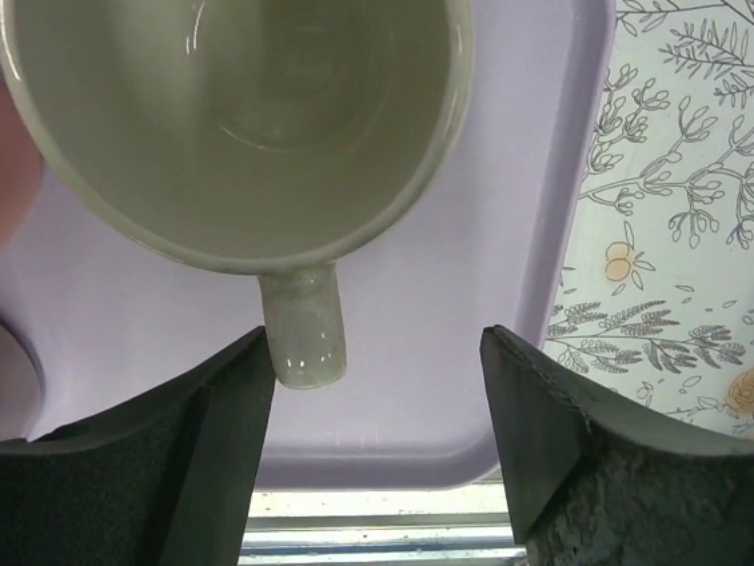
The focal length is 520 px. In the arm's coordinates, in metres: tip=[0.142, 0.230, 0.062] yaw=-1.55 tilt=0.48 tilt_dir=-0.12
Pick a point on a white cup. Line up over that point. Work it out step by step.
White cup: at (248, 107)
Spot straight below the gripper: (371, 268)
Error right in the picture: about -0.039 m
Error up in the picture: about 0.060 m
Picture right, in the arm's axes = (cos(yaw), sin(yaw)) = (cos(-1.55), sin(-1.55)) = (0.021, -1.000)
Picture up, in the arm's axes = (-sin(yaw), cos(yaw)) = (1.000, 0.021)
Move = error right * picture right + error up * picture up = -0.039 * (0.021, -1.000) + 0.060 * (1.000, 0.021) = (0.059, 0.040) m
Target = tip + move = (0.142, 0.230) + (0.059, 0.040) = (0.201, 0.270) m
Length of the move = sqrt(0.059^2 + 0.040^2) = 0.071 m
Lined up before the move (within 0.02 m)? 0.071 >= 0.02, so no
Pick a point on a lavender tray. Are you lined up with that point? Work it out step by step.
Lavender tray: at (112, 318)
Spot straight below the gripper: (371, 268)
Error right in the picture: about -0.099 m
Error up in the picture: about -0.017 m
Picture right, in the arm's axes = (cos(yaw), sin(yaw)) = (cos(-1.55), sin(-1.55)) = (0.021, -1.000)
Picture up, in the arm's axes = (-sin(yaw), cos(yaw)) = (1.000, 0.021)
Move = error right * picture right + error up * picture up = -0.099 * (0.021, -1.000) + (-0.017) * (1.000, 0.021) = (-0.019, 0.099) m
Target = tip + move = (0.142, 0.230) + (-0.019, 0.099) = (0.123, 0.329) m
Length of the move = sqrt((-0.019)^2 + 0.099^2) = 0.101 m
Lined up (within 0.02 m)? 0.101 >= 0.02, so no
